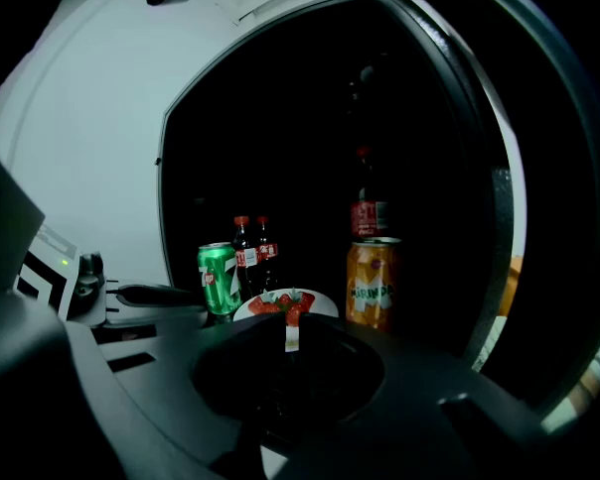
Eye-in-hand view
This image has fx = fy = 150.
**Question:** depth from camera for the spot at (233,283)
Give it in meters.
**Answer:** approximately 0.217 m

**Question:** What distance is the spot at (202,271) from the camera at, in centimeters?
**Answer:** approximately 19.8 cm

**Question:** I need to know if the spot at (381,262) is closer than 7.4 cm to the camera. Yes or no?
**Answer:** no

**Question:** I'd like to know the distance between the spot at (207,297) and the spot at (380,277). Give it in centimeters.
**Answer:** approximately 23.8 cm

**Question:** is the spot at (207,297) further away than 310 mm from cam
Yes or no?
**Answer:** no

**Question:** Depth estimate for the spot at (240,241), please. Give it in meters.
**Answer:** approximately 0.262 m

